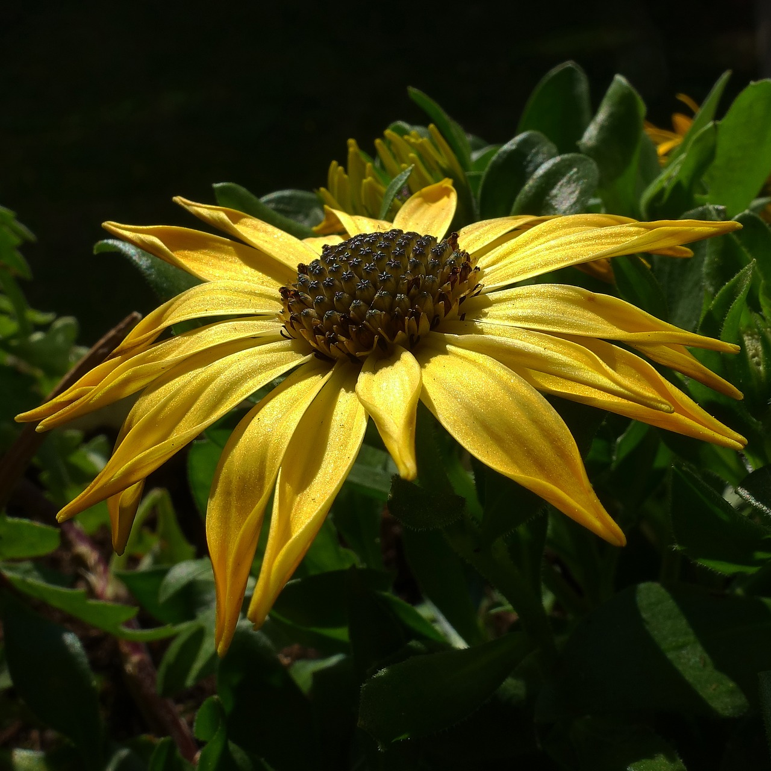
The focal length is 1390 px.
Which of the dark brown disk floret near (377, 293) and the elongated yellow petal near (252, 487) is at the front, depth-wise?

The elongated yellow petal

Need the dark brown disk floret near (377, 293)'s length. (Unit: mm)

22 mm

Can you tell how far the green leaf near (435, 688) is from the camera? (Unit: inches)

5.8 in

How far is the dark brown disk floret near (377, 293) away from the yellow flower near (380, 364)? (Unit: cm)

1.3 cm

